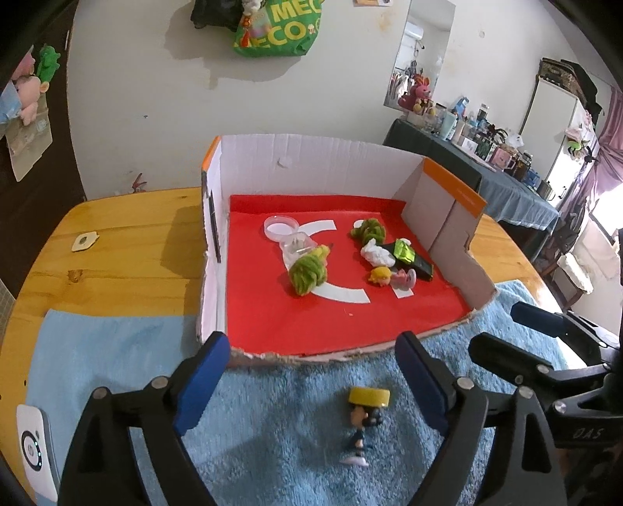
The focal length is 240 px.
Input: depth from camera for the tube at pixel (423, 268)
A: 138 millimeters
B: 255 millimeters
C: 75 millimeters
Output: B: 255 millimeters
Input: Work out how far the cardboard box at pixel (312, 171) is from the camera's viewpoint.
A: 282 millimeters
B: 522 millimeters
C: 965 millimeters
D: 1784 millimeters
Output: A: 282 millimeters
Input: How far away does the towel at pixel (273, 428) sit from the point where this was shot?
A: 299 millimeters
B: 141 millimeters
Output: B: 141 millimeters
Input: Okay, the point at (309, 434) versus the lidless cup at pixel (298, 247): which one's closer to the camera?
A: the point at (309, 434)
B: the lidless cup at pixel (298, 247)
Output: A: the point at (309, 434)
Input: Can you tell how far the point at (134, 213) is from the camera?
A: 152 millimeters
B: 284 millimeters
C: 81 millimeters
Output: B: 284 millimeters
